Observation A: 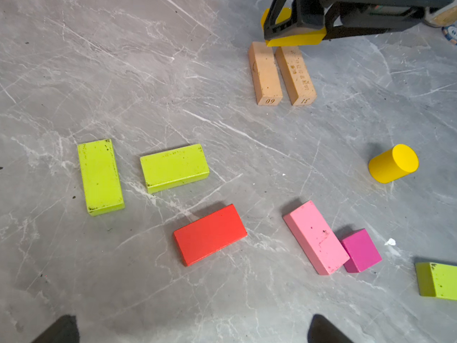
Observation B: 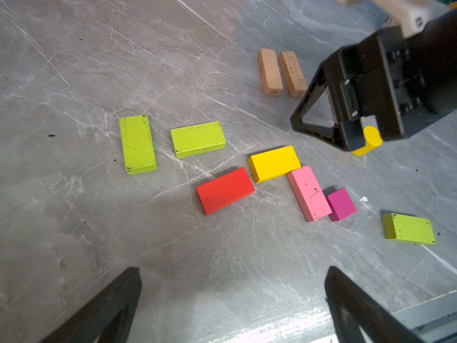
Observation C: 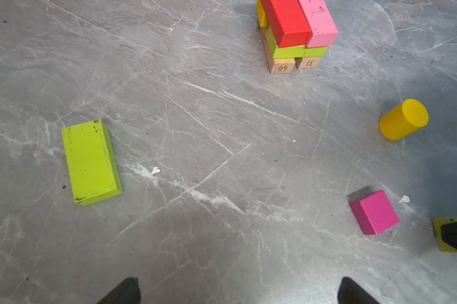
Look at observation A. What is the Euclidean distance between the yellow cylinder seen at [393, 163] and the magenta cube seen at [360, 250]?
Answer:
Roughly 94 mm in a straight line.
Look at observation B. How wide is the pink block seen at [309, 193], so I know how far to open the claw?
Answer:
That'd be about 32 mm.
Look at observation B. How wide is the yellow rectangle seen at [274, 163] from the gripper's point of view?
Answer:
33 mm or so.
